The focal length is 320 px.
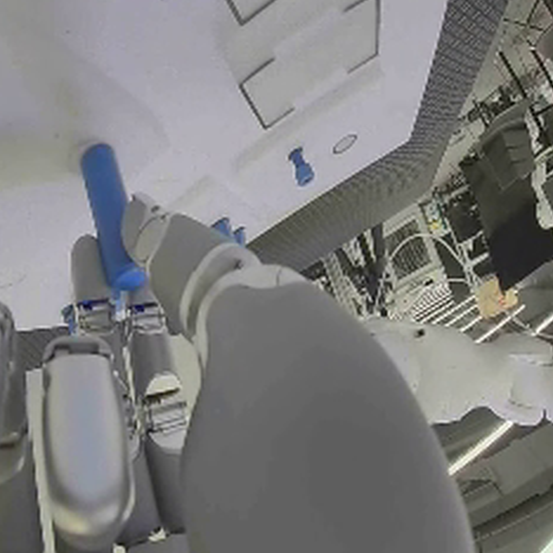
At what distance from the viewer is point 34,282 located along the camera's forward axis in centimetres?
18.0

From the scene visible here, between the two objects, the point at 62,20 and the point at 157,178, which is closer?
the point at 62,20

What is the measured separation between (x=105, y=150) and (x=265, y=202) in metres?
0.17

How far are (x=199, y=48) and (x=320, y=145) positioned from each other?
13.4cm

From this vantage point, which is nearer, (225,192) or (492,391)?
(225,192)

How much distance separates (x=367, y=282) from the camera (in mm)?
835

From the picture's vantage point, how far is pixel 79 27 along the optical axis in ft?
0.26

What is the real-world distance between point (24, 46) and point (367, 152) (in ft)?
0.91

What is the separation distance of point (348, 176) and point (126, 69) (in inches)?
10.09

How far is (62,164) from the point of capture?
0.398 ft

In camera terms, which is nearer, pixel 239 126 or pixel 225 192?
pixel 239 126

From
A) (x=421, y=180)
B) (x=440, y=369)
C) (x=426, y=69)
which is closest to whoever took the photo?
(x=426, y=69)

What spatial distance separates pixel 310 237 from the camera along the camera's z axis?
48.9 cm

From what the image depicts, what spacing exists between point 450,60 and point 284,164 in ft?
0.49

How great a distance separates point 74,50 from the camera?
85 mm

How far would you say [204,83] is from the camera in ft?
0.44

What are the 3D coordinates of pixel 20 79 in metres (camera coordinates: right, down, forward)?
(-0.082, -0.058, 0.078)

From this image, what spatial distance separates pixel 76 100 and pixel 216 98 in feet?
0.21

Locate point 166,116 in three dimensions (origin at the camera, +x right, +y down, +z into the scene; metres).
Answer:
(-0.049, -0.061, 0.138)

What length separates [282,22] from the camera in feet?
0.36

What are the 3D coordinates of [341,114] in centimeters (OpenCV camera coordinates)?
(4.6, -8.9, 21.1)

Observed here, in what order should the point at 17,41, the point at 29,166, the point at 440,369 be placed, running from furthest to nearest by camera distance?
the point at 440,369 > the point at 29,166 > the point at 17,41

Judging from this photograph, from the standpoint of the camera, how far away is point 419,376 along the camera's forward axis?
1.330 feet
